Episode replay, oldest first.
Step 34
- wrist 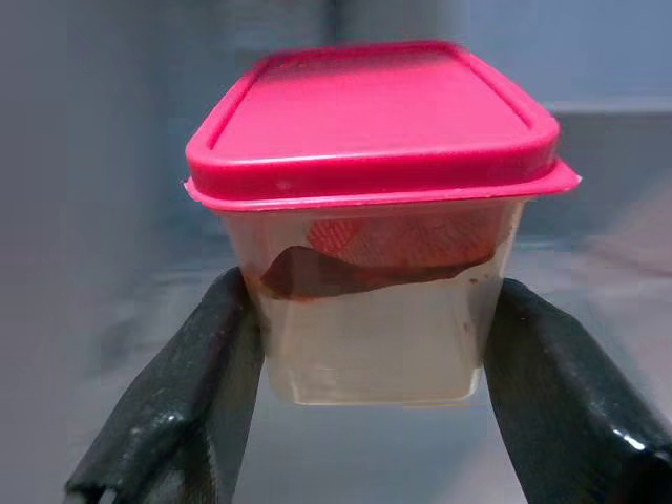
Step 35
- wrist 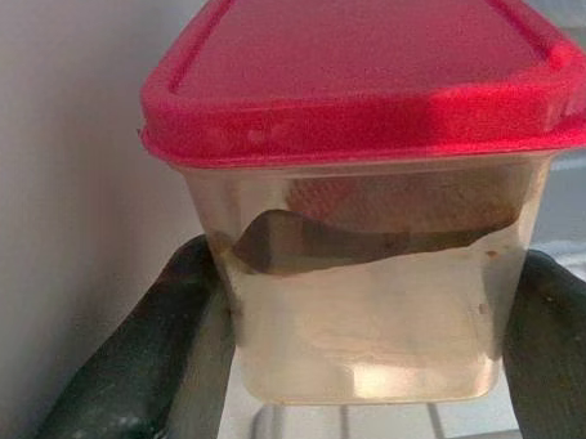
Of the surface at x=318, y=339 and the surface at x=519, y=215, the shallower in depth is the surface at x=519, y=215.
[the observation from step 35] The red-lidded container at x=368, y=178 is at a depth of 7 cm.
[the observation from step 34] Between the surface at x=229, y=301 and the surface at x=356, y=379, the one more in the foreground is the surface at x=229, y=301.
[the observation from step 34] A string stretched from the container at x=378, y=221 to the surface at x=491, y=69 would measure 5 cm.
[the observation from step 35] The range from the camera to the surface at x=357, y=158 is 6 cm.
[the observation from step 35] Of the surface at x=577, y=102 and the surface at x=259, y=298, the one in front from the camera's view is the surface at x=577, y=102.
